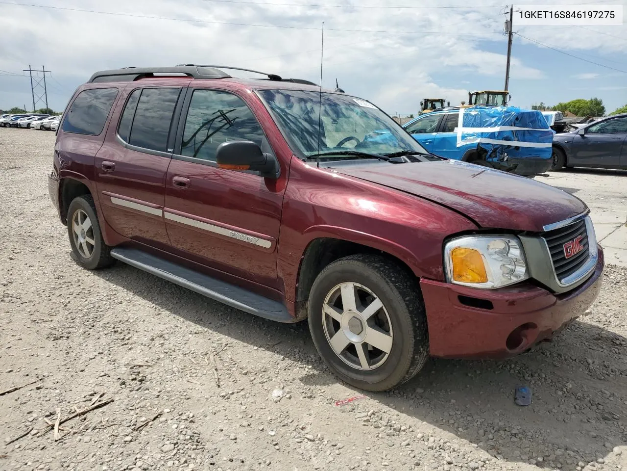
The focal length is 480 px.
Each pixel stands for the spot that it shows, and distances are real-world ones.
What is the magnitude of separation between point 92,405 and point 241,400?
0.82 metres

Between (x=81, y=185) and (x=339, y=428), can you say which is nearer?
(x=339, y=428)

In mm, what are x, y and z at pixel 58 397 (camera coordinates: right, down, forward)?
(-1460, 927, 2770)

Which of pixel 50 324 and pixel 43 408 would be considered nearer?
pixel 43 408

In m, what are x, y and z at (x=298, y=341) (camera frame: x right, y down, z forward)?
(-0.11, 0.77, 3.52)

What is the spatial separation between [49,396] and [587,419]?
3.02m

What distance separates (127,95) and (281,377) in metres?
2.95

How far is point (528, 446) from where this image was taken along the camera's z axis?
2.42 m

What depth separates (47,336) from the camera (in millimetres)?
3516

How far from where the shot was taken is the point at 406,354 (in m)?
2.59

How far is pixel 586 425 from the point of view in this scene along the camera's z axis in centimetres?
258

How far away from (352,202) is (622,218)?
6174 millimetres

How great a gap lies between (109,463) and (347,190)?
1.83 meters

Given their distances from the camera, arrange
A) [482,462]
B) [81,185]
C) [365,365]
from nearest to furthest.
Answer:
1. [482,462]
2. [365,365]
3. [81,185]

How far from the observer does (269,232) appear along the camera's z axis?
123 inches

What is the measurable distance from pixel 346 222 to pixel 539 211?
41.2 inches

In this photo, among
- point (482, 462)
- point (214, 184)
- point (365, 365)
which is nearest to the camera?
point (482, 462)

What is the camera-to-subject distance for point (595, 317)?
3891 millimetres

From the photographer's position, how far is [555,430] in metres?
2.54

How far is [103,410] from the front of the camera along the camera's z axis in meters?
2.66

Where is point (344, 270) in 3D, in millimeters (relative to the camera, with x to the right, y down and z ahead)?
(178, 200, 2760)

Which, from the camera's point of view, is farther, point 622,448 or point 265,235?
point 265,235

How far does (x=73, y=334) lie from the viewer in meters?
3.55
